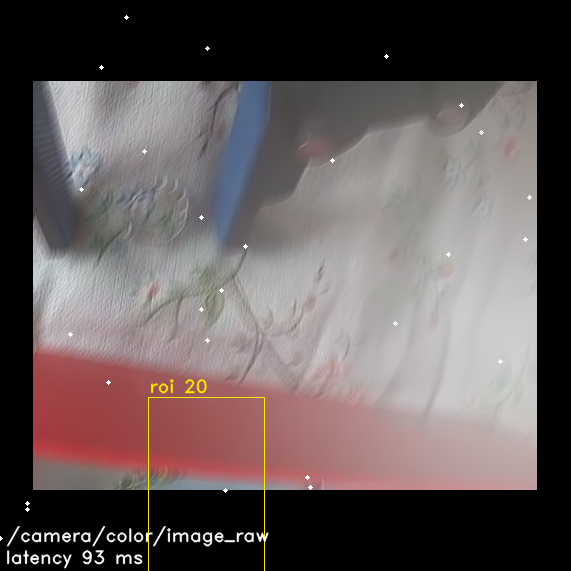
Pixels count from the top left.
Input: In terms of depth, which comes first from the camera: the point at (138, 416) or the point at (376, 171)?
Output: The point at (138, 416) is the nearer one.
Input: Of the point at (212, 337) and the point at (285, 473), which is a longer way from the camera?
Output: The point at (212, 337), I'd say.
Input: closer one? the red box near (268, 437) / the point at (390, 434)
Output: The nearer one is the red box near (268, 437).
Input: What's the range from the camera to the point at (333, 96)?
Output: 7.5 cm.
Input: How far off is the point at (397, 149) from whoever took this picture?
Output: 13.6 cm.
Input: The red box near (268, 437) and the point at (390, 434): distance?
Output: 4.2 cm
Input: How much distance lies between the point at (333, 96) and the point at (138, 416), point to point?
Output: I get 6.7 cm.
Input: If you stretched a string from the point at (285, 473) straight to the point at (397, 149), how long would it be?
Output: My estimate is 10.0 cm.
